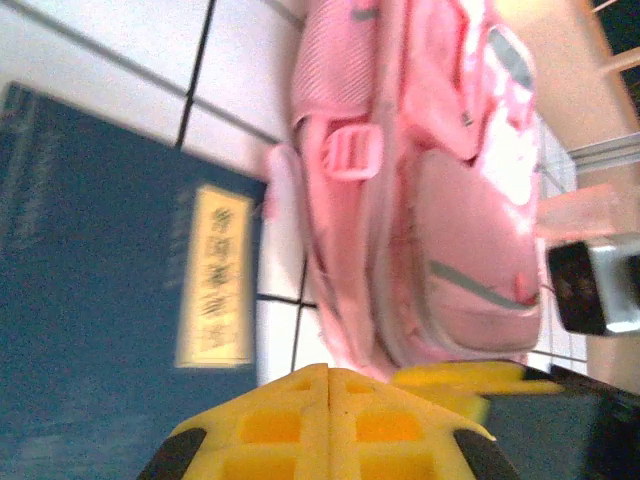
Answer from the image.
the surface at (473, 414) camera depth - 0.133 meters.
the book @ (101, 250) or the backpack @ (440, 201) in front - The book.
the surface at (467, 99) depth from viewpoint - 0.340 meters.
distance between the backpack @ (440, 201) and the book @ (101, 250) - 0.218 meters.
Euclidean distance the surface at (315, 70) to the surface at (199, 247) - 0.131 meters.
the surface at (315, 70) camera distance - 0.247 meters.
